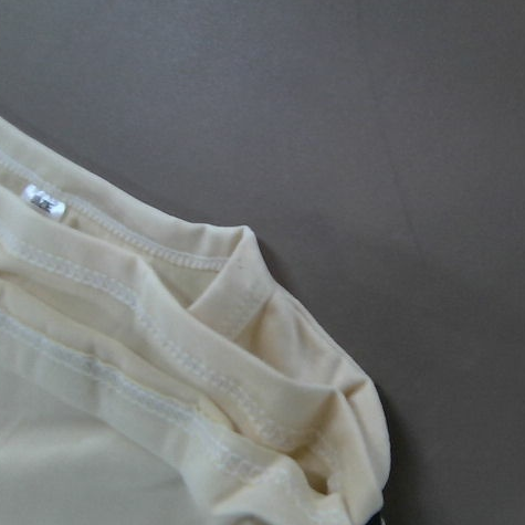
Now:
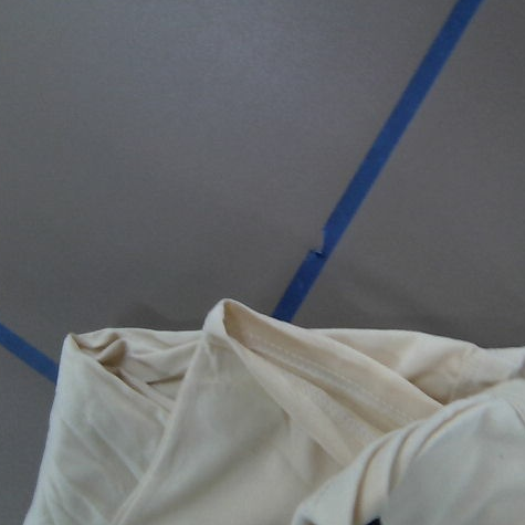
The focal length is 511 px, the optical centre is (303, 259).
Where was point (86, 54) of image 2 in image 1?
out of view
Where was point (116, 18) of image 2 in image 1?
out of view
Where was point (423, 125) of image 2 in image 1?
out of view
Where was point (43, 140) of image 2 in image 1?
out of view
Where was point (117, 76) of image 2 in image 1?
out of view
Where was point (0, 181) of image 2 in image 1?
out of view
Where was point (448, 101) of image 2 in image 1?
out of view
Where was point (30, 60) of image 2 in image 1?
out of view
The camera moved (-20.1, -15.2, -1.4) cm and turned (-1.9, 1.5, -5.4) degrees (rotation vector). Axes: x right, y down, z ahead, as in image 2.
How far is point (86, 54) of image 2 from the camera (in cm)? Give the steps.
Match in image 1: out of view, so can't triangulate
Depth ≈ 25.7 cm
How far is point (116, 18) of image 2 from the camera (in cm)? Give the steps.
Match in image 1: out of view, so can't triangulate
Depth ≈ 25.4 cm
